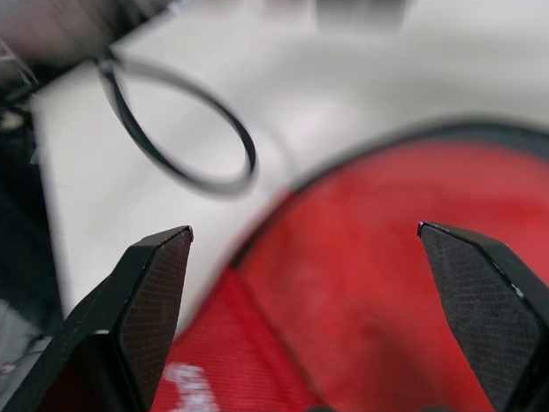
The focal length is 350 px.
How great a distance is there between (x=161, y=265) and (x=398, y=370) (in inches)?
4.28

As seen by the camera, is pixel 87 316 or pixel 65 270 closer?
pixel 87 316

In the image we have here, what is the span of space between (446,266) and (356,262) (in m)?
0.084

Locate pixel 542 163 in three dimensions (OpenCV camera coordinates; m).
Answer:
(0.132, -0.021, 0.172)

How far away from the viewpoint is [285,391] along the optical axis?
14.2 cm

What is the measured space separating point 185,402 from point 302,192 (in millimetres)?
124

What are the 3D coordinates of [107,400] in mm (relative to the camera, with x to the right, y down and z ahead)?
(-30, 35, 62)

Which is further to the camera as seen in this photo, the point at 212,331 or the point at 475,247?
the point at 212,331

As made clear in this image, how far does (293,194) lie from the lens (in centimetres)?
21.2

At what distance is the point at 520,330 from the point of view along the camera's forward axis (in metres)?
0.063

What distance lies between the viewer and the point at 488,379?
7.4cm

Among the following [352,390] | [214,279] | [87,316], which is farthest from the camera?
[214,279]

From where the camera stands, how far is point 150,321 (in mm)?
71

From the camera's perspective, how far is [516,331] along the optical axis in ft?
0.211

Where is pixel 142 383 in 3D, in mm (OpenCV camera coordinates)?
(-26, 35, 67)

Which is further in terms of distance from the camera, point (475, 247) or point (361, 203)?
point (361, 203)

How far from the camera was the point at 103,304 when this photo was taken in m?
0.063

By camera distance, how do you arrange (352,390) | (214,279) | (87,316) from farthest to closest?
(214,279), (352,390), (87,316)

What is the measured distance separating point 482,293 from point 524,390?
0.73 inches

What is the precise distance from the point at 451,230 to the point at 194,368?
0.130 meters

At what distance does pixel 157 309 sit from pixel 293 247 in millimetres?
119

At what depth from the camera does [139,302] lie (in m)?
0.066

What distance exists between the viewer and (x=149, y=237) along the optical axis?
9.0 centimetres
